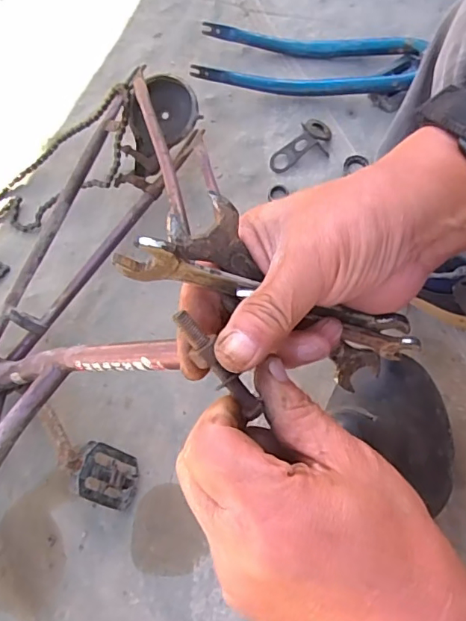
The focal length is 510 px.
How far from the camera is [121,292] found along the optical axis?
0.764 metres

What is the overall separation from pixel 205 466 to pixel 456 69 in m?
0.299

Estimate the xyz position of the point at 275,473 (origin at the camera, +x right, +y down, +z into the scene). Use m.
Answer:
(0.016, 0.061, 0.191)

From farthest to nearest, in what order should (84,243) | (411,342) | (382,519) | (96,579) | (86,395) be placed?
1. (84,243)
2. (86,395)
3. (96,579)
4. (411,342)
5. (382,519)

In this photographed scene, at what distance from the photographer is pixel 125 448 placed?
0.694 metres

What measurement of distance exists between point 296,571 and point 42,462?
0.611 metres

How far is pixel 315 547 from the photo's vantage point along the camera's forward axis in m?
0.180

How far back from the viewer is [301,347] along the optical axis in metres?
0.236

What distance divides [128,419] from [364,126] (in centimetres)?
56.8

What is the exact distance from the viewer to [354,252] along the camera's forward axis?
0.218 meters

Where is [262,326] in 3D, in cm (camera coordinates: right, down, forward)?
(1.2, 0.7, 21.4)

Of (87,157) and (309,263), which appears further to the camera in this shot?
(87,157)

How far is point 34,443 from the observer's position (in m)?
0.705

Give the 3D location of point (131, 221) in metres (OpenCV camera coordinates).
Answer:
(-0.150, -0.131, 0.748)

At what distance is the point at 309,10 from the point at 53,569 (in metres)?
1.000

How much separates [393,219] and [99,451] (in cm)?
52.3

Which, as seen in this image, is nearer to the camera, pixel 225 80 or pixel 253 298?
pixel 253 298

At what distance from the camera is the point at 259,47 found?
88.7 cm

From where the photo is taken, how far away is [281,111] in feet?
2.728

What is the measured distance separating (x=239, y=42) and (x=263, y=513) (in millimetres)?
881

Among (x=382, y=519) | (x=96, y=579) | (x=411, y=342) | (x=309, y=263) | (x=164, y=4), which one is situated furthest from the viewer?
(x=164, y=4)

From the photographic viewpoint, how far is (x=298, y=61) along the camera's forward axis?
874mm

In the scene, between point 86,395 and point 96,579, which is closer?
point 96,579
